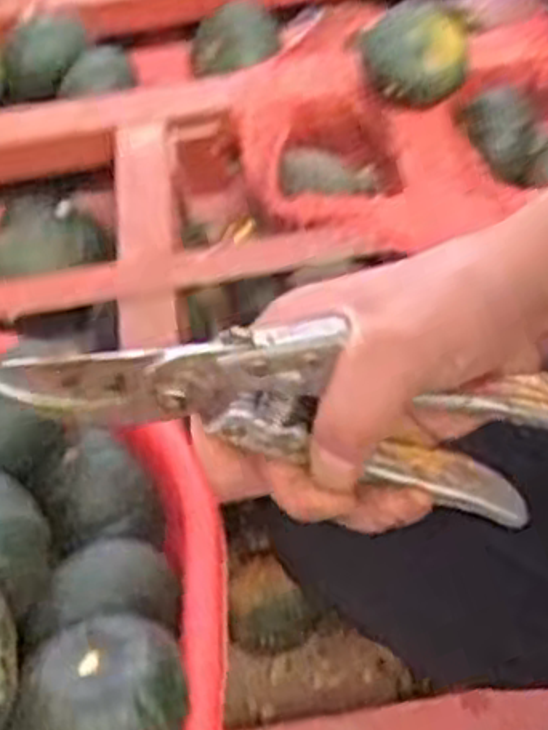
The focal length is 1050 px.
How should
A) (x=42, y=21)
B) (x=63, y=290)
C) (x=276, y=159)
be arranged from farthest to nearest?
(x=42, y=21)
(x=276, y=159)
(x=63, y=290)

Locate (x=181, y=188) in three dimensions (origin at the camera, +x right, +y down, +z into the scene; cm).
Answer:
(-9.3, -18.1, 110.3)

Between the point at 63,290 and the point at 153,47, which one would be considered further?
the point at 153,47

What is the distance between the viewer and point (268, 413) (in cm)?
35.7

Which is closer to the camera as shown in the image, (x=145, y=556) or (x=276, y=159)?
(x=145, y=556)

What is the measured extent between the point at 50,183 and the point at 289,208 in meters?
0.266

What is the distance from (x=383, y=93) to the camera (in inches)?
39.93

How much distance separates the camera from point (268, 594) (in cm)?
81.3

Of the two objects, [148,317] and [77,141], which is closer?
[148,317]

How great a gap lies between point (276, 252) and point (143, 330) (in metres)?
0.144

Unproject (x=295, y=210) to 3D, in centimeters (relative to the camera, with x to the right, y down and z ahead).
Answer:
(2.1, -14.4, 99.2)

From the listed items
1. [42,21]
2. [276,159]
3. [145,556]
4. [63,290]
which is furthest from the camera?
[42,21]

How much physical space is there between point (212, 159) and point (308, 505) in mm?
808

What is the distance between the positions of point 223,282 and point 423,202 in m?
0.205

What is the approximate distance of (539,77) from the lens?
3.478 feet

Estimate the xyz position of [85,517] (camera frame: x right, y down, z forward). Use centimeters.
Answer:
(-10.7, 8.8, 61.1)

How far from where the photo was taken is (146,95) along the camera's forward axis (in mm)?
1078

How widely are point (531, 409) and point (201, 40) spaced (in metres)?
0.954

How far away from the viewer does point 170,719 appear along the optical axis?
48.0cm

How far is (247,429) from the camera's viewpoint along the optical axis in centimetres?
35.5

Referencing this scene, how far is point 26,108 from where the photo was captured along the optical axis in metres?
1.085

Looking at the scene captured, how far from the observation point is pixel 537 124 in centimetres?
105.4

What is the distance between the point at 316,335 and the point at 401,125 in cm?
72.8
